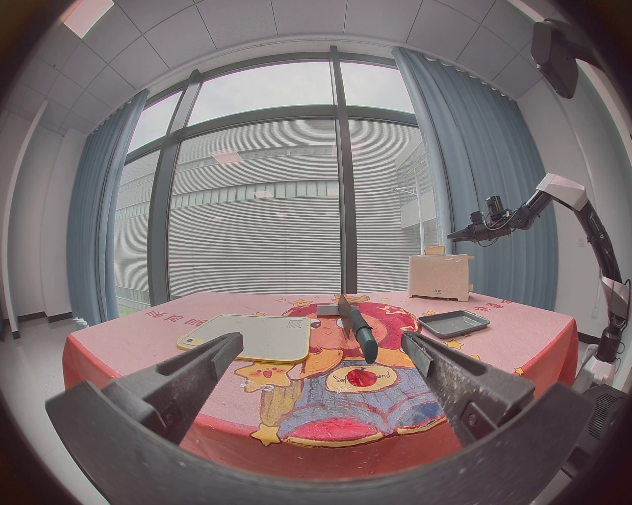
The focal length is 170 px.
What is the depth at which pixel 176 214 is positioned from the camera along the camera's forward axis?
1.136m

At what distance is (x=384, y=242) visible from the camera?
106.4 cm

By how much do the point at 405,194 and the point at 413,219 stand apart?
0.186 m

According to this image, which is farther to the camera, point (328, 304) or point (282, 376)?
point (328, 304)

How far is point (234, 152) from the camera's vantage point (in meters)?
1.128

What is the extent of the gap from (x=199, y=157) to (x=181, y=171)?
20.4 centimetres

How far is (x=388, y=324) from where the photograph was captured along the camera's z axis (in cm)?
36.9

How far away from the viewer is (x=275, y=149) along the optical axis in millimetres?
1121

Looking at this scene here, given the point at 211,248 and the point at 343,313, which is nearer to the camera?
the point at 343,313

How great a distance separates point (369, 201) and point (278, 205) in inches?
23.75

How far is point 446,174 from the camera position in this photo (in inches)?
31.90

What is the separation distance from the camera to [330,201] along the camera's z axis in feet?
3.625

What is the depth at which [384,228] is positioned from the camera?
1066 mm

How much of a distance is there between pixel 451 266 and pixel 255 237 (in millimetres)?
1077

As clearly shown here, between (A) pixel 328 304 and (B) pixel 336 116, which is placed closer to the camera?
(A) pixel 328 304

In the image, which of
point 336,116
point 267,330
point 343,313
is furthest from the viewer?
point 336,116

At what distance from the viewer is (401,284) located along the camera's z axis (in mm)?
1057

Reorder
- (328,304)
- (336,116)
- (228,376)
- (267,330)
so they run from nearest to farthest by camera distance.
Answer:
(228,376) → (267,330) → (328,304) → (336,116)

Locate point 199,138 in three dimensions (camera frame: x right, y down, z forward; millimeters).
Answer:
(-1014, -999, 1138)

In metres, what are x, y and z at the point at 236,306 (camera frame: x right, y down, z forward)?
(-0.255, 0.178, 0.507)

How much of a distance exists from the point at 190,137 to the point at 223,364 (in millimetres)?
1869

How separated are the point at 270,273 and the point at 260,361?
2.964 feet

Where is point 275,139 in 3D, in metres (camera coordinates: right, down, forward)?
(-0.304, -0.849, 1.122)
